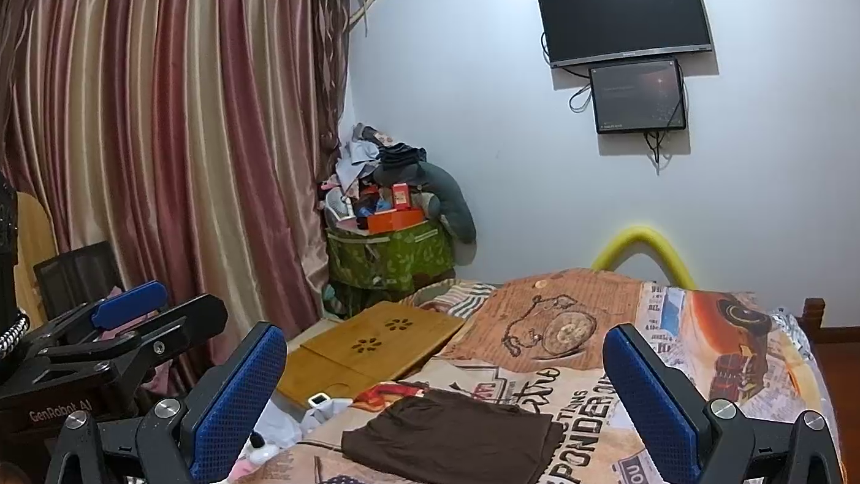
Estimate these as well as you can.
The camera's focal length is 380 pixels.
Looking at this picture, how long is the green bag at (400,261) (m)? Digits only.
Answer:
0.69
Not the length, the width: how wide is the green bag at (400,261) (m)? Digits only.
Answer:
0.29
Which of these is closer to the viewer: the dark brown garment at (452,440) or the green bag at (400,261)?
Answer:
dark brown garment
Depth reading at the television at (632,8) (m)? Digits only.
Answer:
1.23
